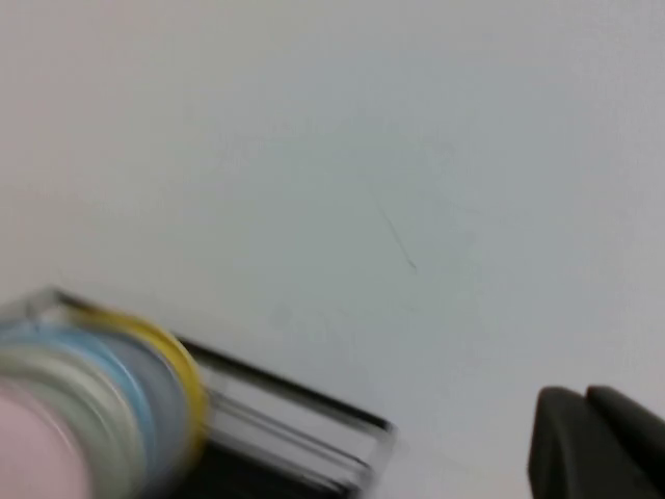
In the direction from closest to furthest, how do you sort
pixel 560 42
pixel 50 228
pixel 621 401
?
pixel 621 401 → pixel 560 42 → pixel 50 228

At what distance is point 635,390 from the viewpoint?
0.594m

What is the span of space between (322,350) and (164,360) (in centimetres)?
18.6

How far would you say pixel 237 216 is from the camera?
2.137 ft

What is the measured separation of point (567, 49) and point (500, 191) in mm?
131

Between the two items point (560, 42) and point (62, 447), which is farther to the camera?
point (560, 42)

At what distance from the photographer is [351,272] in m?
0.634

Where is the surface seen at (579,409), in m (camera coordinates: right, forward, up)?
(0.041, 0.104, -0.024)

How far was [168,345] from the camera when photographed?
0.547 meters

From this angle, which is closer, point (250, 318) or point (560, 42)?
point (560, 42)

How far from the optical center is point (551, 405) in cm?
11.0

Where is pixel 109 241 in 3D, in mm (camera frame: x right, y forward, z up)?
(-244, 699, 24)

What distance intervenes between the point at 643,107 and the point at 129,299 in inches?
21.60

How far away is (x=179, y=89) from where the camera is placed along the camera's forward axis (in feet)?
2.083

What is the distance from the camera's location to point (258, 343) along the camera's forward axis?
2.234ft

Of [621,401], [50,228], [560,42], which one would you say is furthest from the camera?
[50,228]

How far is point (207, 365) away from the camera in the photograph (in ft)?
2.281

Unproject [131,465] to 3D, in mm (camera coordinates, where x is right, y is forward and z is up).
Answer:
(-146, 466, -148)

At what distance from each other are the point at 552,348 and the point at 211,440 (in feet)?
1.207

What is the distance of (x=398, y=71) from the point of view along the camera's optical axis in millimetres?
575

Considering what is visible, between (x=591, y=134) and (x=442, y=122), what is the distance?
129 millimetres

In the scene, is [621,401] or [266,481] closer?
[621,401]

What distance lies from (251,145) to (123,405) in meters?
0.285
